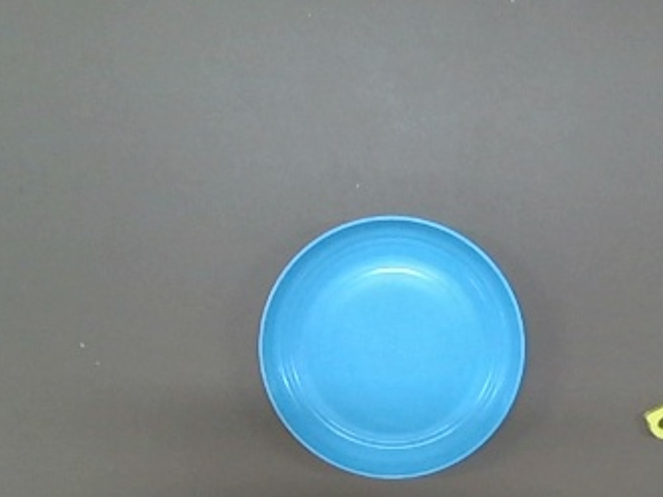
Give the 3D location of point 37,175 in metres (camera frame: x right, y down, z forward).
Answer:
(-0.219, -0.053, 0.615)

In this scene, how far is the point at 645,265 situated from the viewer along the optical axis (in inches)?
22.77

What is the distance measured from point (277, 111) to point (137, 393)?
0.796 ft

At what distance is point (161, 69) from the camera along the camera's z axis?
605 millimetres

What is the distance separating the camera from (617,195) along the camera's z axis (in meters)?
0.579

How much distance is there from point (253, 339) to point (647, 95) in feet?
1.154

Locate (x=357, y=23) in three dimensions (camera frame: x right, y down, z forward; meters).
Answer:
(0.021, -0.164, 0.592)

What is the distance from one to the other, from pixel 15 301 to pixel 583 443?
456mm

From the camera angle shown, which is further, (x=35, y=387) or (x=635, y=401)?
(x=35, y=387)

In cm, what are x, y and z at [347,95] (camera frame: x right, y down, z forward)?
(1.3, -11.2, 59.4)

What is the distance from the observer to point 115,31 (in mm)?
607

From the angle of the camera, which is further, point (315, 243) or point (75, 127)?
point (75, 127)

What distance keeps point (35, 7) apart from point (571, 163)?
0.412 meters

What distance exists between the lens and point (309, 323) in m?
0.597

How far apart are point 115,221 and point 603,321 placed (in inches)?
15.02

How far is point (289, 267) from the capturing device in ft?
1.889

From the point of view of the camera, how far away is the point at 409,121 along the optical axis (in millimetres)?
591

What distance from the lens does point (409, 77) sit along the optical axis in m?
0.590

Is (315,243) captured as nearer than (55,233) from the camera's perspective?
Yes

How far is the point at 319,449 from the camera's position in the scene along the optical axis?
1.892ft

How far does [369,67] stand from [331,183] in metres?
0.090
